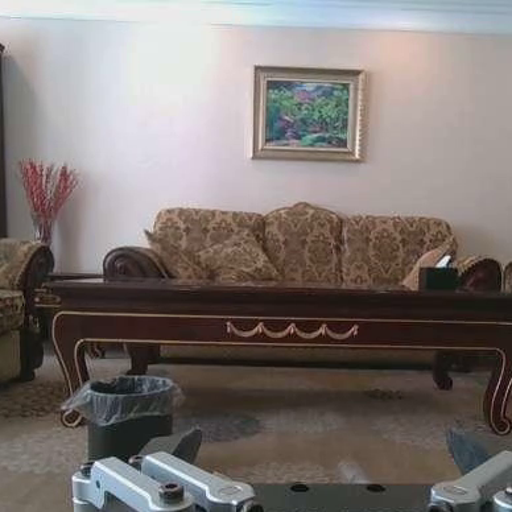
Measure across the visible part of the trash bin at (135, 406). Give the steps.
True size ≈ 24.0 cm
Endpoints: (88, 431), (175, 385)
Size in pixels = √((175 - 88)² + (431 - 385)²) = 98 px
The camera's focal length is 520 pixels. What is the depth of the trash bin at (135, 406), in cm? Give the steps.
Depth = focal length × true size / size in pixels = 520 × 24.0 / 98 = 127.3 cm
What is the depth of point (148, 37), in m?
3.65
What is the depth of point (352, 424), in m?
1.93
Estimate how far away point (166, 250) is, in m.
3.07
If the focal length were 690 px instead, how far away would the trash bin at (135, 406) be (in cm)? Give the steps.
Depth = focal length × true size / size in pixels = 690 × 24.0 / 98 = 169.0 cm
